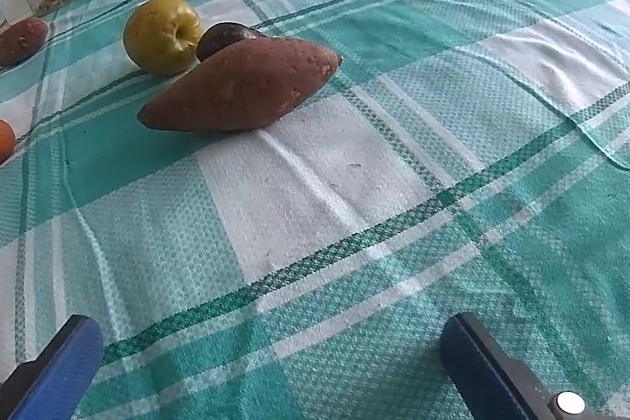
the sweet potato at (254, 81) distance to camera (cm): 16.4
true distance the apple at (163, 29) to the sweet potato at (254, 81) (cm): 8.4
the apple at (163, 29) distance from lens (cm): 20.7
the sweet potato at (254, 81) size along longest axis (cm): 7.6
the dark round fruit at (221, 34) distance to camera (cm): 19.0
